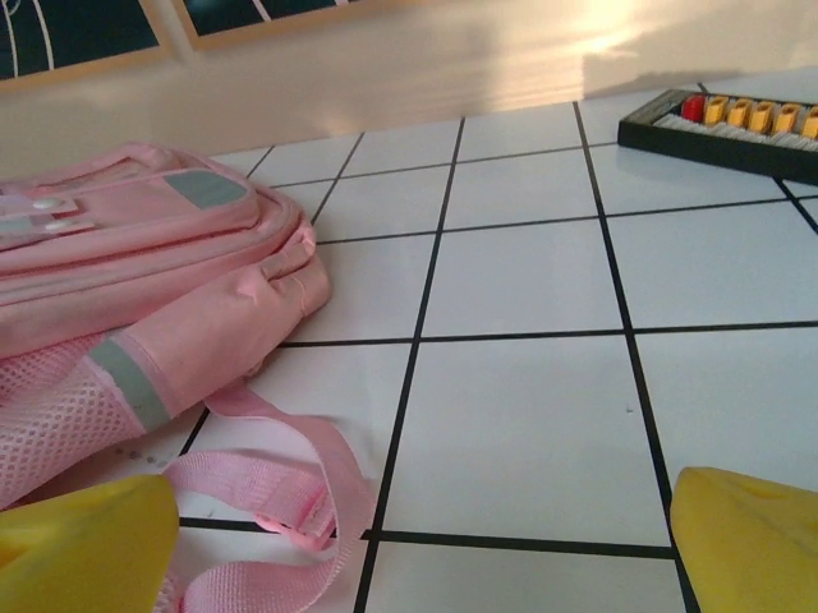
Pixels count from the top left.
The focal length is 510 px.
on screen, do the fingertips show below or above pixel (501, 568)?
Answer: Above
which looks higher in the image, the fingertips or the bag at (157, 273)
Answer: The bag at (157, 273)
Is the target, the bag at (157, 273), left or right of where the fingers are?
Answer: Left
